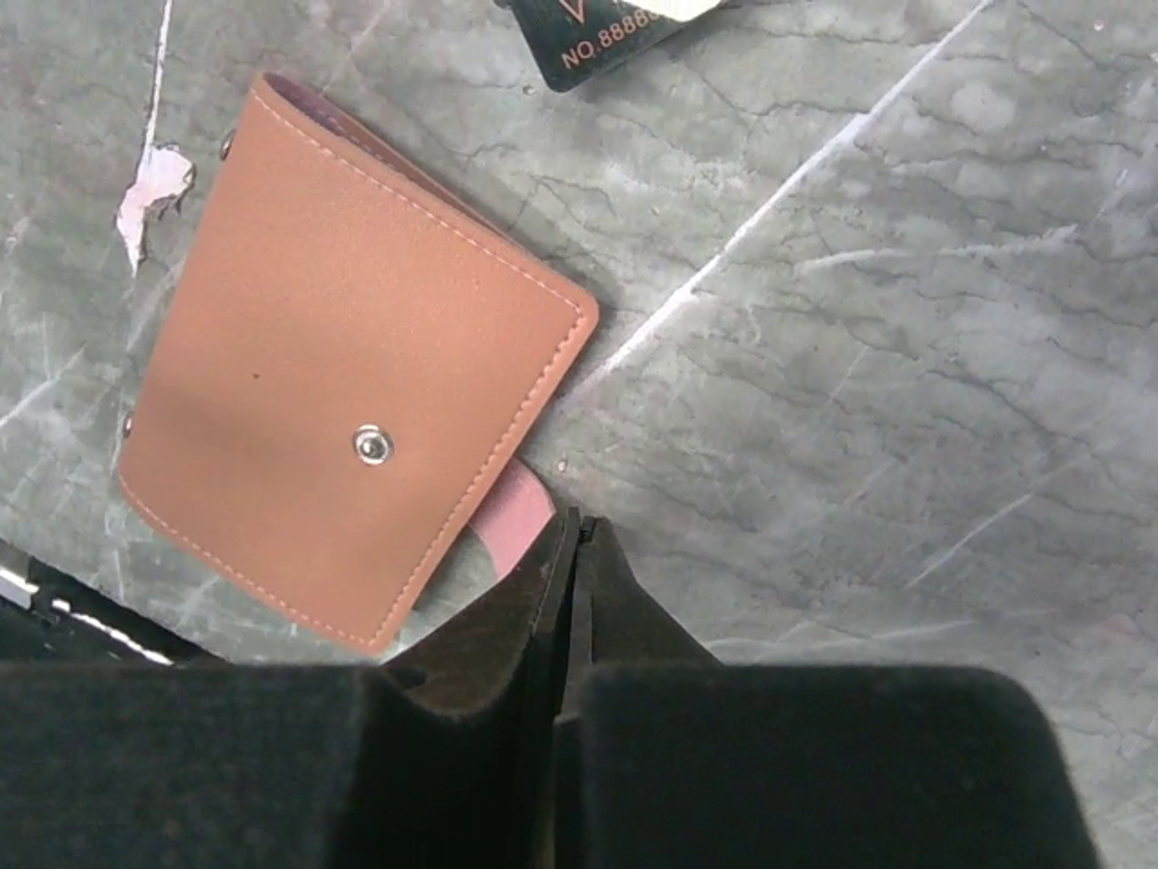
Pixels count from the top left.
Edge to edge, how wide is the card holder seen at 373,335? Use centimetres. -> 8 cm.
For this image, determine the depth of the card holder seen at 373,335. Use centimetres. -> 16 cm.
